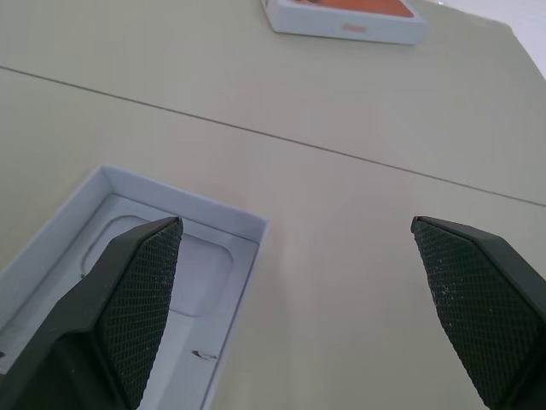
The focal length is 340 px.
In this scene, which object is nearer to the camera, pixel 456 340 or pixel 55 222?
pixel 456 340

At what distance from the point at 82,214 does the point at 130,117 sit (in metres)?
0.088

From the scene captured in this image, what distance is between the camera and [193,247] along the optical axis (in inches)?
7.46

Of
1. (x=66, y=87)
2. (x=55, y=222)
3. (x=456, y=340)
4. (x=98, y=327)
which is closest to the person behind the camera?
(x=98, y=327)

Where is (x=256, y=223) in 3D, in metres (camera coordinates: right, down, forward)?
(-0.007, 0.010, 0.187)

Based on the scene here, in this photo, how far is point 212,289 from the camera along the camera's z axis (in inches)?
6.95

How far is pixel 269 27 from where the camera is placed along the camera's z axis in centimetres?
35.7

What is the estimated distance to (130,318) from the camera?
0.215 ft

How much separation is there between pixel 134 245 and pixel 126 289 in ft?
0.037

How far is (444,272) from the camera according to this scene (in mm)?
85

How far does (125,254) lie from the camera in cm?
6.9

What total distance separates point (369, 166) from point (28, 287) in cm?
22.5

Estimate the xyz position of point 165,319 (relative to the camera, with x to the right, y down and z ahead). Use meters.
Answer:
(-0.027, 0.030, 0.087)

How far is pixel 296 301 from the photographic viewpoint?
0.181m

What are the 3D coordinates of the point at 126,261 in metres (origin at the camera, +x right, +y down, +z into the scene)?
(-0.028, 0.011, 0.067)

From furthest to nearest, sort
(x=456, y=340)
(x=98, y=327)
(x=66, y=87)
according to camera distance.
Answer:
(x=66, y=87) > (x=456, y=340) > (x=98, y=327)

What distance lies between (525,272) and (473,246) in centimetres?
1.1

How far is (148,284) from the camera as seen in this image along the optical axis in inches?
2.93

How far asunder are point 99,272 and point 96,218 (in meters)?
0.135

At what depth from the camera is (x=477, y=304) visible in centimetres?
7.1

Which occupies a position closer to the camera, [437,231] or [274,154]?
[437,231]

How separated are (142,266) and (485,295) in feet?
0.236
